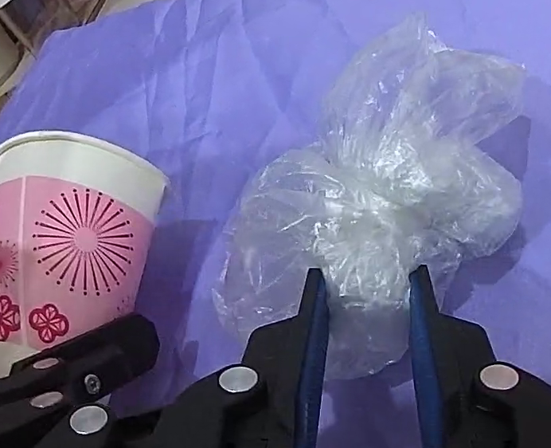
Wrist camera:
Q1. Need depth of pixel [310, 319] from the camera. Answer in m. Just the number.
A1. 0.100

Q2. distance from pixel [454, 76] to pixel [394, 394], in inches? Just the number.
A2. 3.8

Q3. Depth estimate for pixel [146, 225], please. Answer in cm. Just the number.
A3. 17.0

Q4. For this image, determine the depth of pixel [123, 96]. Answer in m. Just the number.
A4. 0.288

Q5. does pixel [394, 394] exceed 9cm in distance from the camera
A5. Yes

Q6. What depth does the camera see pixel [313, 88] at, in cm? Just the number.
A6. 22.1

